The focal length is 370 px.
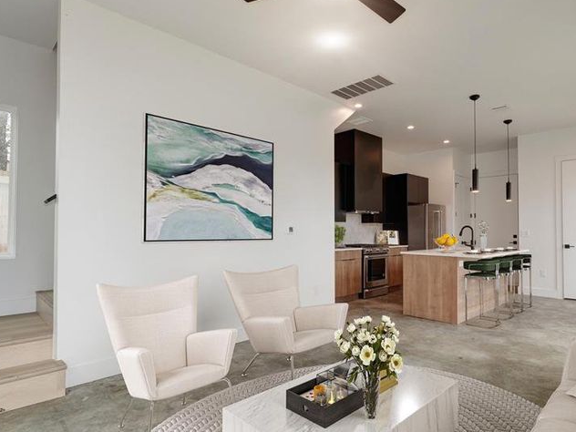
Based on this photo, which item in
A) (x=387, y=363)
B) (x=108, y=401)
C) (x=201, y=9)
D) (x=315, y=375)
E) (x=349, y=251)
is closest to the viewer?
(x=387, y=363)

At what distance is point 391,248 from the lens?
7034 mm

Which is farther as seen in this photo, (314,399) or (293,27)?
(293,27)

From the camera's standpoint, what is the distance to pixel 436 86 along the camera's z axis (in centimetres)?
452

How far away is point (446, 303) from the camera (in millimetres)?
4606

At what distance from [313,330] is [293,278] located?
60cm

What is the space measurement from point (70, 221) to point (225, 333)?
1.57 metres

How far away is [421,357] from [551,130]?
17.5 ft

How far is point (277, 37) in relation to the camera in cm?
352

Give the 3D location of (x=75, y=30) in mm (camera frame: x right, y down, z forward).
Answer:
(-1667, -1460, 3051)

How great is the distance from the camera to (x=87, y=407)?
257 cm

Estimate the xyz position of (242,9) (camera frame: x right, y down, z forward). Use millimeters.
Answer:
(-361, -1697, 3102)

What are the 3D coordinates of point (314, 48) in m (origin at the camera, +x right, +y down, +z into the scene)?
(0.28, -1.66, 3.70)

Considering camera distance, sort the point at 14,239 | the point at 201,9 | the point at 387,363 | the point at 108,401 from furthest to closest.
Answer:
the point at 14,239
the point at 201,9
the point at 108,401
the point at 387,363

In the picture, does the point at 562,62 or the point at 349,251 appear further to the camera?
the point at 349,251

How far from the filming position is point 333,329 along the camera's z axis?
303 cm

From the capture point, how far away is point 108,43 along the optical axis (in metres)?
3.22

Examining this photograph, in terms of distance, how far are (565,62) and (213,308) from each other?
455cm

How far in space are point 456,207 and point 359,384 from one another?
7.10m

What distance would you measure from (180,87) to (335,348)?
3023 mm

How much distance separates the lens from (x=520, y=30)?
10.6ft

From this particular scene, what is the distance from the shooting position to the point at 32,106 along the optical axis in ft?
12.8

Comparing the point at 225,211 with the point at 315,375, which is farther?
the point at 225,211
